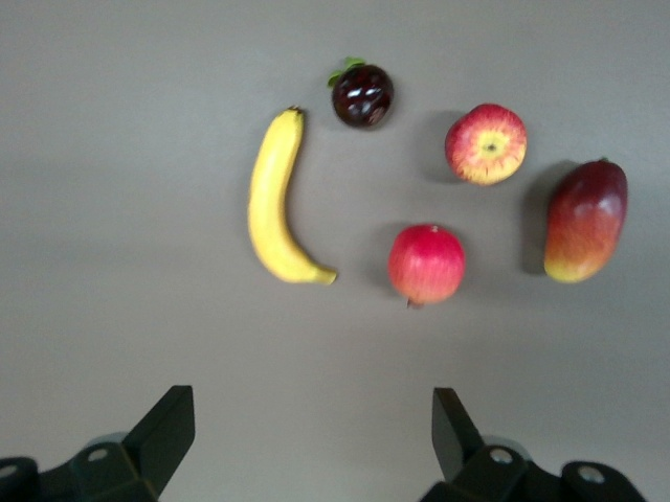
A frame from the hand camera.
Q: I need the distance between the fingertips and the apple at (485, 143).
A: around 29.4 cm
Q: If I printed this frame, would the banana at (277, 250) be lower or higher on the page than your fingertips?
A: higher
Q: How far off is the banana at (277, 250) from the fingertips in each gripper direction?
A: 5.5 cm to the left; 4.4 cm up; 27.8 cm forward
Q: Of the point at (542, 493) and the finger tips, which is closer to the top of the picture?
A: the finger tips
